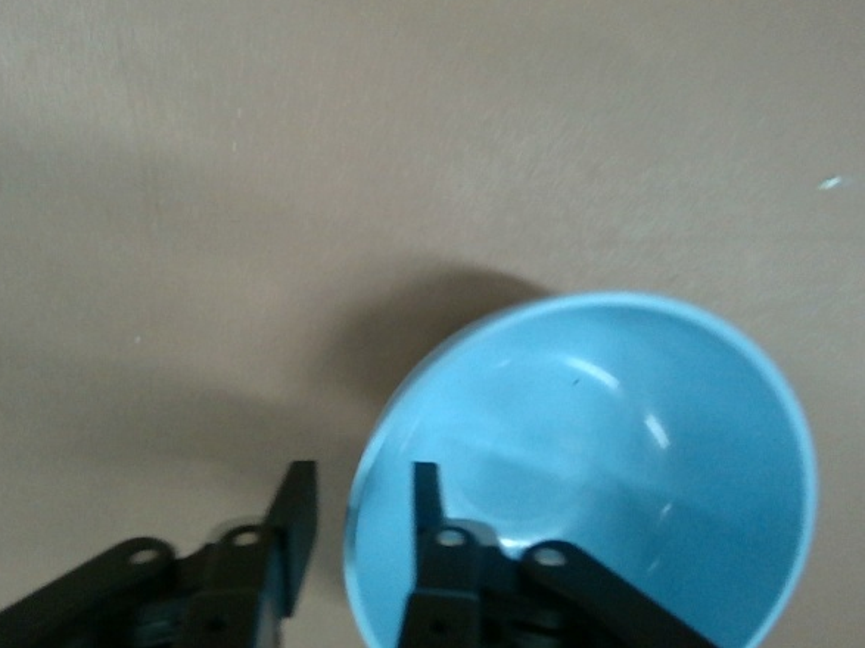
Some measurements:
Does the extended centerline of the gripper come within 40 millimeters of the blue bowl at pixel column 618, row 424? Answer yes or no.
No
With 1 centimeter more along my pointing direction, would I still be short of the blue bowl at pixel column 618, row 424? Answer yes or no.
Yes
